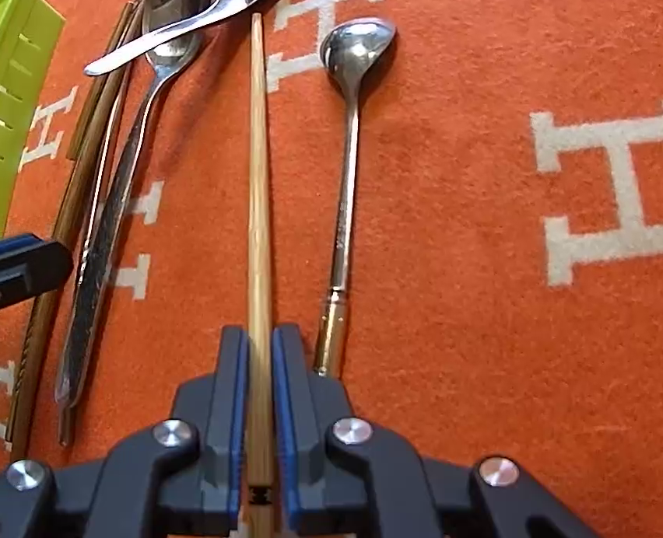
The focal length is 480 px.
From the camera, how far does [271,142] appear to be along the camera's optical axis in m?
0.150

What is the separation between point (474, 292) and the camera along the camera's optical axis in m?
0.114

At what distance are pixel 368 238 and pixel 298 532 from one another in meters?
0.079

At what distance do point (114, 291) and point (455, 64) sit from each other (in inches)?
5.64

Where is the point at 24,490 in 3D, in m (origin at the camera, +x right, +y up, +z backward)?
(-0.046, -0.037, -0.058)

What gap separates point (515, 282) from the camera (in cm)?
11.0

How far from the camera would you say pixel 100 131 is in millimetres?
189

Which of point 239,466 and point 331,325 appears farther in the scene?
point 331,325

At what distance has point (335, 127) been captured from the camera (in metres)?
0.141

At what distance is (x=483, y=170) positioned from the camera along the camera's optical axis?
0.390 ft

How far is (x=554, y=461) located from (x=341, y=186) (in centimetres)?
9.4

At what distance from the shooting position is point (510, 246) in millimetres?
112

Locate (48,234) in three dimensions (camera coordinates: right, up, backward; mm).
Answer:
(-134, 14, -199)

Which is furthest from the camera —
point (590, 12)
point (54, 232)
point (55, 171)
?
point (55, 171)

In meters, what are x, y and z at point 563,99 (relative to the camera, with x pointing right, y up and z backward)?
(0.064, 0.043, -0.112)

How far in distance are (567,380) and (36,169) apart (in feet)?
0.841

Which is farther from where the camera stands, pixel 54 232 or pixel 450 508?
pixel 54 232

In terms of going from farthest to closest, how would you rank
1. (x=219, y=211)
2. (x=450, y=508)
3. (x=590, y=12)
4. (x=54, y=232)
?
(x=54, y=232), (x=219, y=211), (x=590, y=12), (x=450, y=508)

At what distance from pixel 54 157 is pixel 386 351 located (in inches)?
7.81

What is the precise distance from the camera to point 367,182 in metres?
0.133

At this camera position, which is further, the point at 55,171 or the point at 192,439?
the point at 55,171

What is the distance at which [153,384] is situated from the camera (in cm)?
15.0

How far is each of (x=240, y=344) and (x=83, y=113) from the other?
0.517 ft
